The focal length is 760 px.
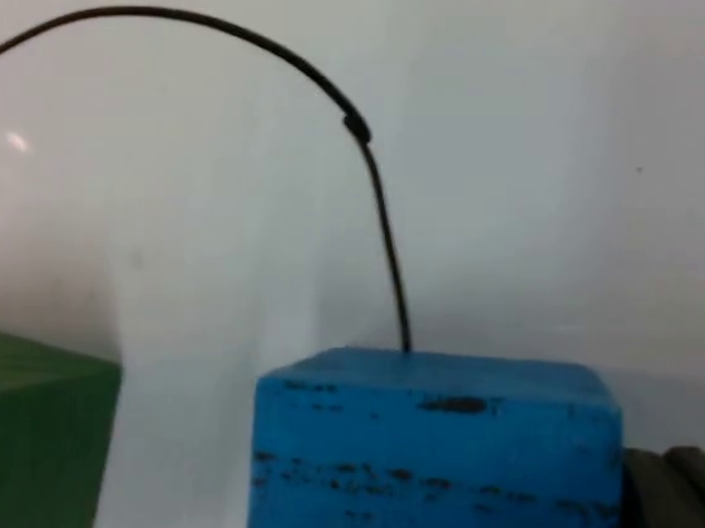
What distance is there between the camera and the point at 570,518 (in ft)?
0.32

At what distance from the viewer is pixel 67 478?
0.15 metres

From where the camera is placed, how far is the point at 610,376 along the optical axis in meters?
0.15

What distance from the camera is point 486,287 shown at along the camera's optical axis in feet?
0.50

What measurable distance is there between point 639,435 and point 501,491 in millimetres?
56

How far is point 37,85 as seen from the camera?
7.09 inches

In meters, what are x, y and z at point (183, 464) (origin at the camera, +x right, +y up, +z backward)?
(-0.037, -0.044, -0.166)

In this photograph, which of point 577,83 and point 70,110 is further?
point 70,110

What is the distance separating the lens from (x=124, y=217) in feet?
0.57

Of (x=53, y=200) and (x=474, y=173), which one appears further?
(x=53, y=200)

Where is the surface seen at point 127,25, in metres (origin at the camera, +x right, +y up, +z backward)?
(-0.050, 0.053, -0.176)

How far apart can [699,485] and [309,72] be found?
0.358 ft

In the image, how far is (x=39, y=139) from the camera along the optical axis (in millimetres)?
179

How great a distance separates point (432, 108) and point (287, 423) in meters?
0.08

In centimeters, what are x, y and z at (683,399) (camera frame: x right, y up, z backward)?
(6.2, -2.6, -14.3)

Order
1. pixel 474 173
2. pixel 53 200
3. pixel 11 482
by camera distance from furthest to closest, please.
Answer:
pixel 53 200 → pixel 474 173 → pixel 11 482

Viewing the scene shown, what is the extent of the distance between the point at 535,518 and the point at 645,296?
0.206 feet

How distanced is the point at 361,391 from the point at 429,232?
58 millimetres

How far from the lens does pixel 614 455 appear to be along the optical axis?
9.9cm

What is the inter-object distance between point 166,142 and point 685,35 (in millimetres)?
108

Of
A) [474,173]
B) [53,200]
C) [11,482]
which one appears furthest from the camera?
[53,200]

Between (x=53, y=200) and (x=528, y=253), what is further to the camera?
(x=53, y=200)

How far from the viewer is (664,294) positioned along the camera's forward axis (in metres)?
0.14
